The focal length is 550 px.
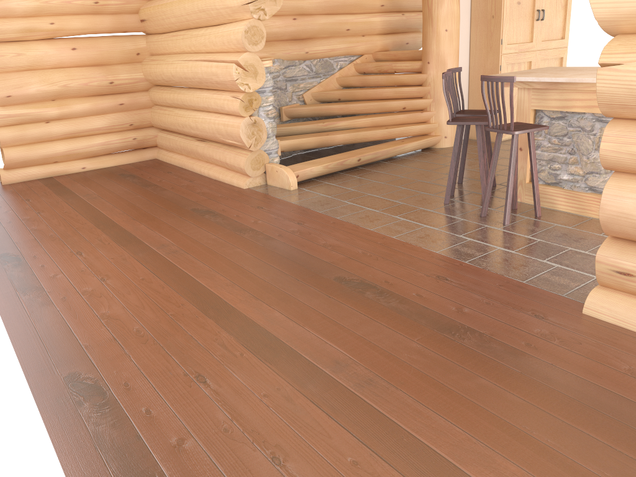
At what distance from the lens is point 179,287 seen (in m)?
4.22

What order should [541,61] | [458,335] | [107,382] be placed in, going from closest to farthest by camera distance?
[107,382] → [458,335] → [541,61]

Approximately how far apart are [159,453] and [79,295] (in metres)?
2.09

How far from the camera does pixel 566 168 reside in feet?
17.4

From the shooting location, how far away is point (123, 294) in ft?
13.7

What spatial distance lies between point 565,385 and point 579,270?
1520 millimetres

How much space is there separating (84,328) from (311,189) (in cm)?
357

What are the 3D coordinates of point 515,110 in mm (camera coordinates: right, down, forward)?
(3186, -2065, 8870)

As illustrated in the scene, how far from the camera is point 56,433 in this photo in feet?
8.76

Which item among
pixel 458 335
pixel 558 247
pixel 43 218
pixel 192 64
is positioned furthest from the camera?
pixel 192 64

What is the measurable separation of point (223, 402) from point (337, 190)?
4.10 m

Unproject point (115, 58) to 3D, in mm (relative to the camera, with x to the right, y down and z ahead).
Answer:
(-3159, -2801, 8580)

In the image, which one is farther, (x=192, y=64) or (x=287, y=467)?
(x=192, y=64)

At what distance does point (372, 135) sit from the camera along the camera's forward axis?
7.96 meters

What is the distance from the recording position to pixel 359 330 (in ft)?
11.2

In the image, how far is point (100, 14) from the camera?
27.3 feet

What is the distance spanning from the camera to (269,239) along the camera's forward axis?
5.11 m

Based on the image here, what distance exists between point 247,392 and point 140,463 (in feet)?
2.10

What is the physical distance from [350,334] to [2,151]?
7.15 meters

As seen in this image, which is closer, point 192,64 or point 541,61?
point 192,64

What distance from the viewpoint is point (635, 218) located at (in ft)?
10.2

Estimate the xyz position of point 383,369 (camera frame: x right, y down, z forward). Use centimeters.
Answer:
(36, 72, 300)

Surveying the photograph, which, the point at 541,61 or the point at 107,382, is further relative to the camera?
the point at 541,61
